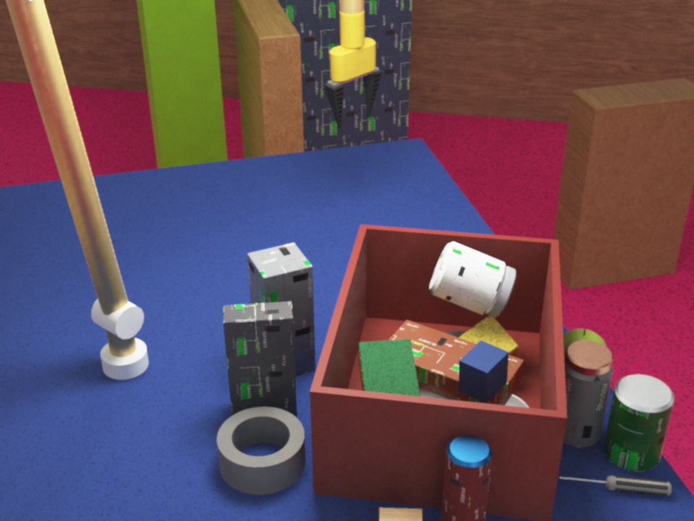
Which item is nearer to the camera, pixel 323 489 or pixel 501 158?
pixel 323 489

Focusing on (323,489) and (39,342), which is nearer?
(323,489)

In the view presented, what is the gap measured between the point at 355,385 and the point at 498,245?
0.300 metres

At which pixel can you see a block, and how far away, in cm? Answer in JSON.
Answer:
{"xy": [483, 371], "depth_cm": 117.1}

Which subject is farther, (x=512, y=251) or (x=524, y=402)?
(x=512, y=251)

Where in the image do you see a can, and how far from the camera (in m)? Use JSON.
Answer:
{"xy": [638, 422], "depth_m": 1.196}

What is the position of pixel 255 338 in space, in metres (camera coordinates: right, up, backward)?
(-0.122, -0.103, -1.257)

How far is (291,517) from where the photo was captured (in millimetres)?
1180

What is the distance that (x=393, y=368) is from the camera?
1209mm

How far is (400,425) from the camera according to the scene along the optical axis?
3.701ft

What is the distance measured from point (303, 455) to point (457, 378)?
0.741 feet

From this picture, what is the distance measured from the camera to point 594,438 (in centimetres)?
127.2

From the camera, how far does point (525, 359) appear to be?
4.722ft

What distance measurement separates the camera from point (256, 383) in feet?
4.261

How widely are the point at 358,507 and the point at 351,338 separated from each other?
27.2 cm

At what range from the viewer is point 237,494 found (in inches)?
47.77

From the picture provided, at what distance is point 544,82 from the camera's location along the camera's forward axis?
13.312 ft

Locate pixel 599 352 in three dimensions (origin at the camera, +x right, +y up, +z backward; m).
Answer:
(0.329, -0.120, -1.230)

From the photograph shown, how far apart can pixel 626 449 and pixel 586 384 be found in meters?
0.101
